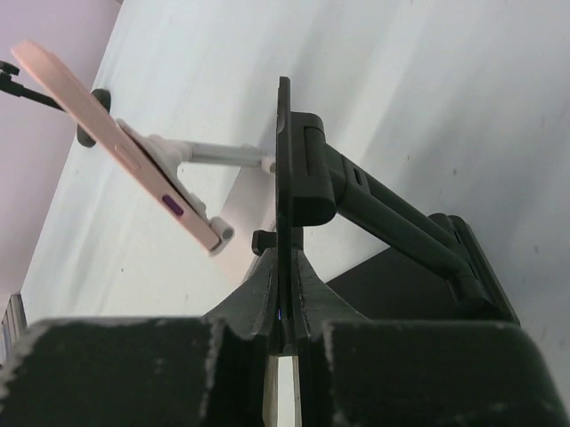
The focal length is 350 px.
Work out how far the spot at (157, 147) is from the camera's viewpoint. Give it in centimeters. about 20.1 cm
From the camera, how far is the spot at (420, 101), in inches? about 8.6 in
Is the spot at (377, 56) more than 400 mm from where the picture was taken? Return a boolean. false
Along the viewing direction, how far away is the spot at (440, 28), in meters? about 0.218 m
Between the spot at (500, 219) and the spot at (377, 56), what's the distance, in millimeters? about 143 mm
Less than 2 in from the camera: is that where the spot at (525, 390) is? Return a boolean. true
